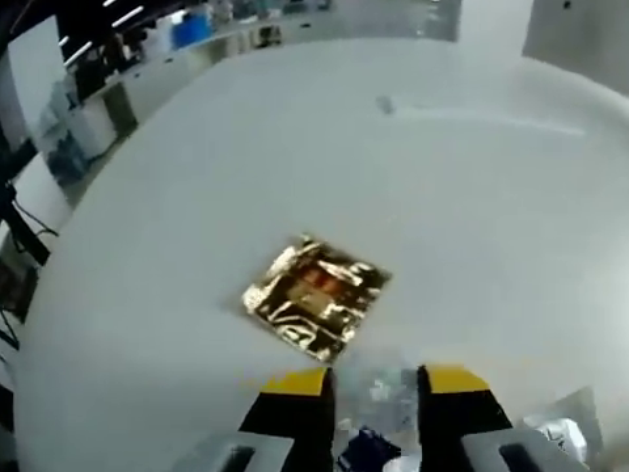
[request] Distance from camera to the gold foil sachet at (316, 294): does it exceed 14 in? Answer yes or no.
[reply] No.
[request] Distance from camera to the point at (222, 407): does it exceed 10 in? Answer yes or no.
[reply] No.
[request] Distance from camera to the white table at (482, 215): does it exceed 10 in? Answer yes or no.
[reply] No.
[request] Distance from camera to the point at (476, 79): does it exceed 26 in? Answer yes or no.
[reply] No.
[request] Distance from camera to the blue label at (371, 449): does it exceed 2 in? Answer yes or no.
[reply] Yes.
